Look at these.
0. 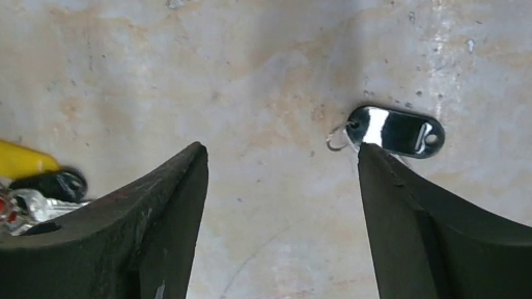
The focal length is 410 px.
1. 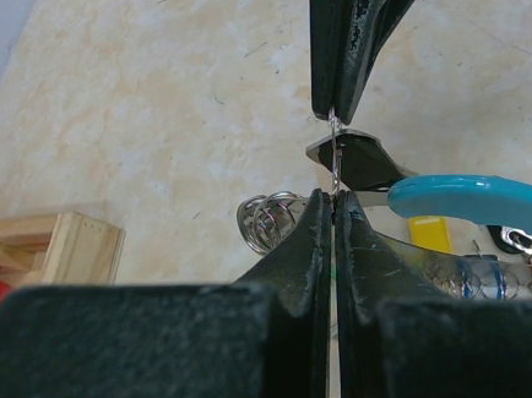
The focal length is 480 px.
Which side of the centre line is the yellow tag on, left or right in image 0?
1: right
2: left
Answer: 2
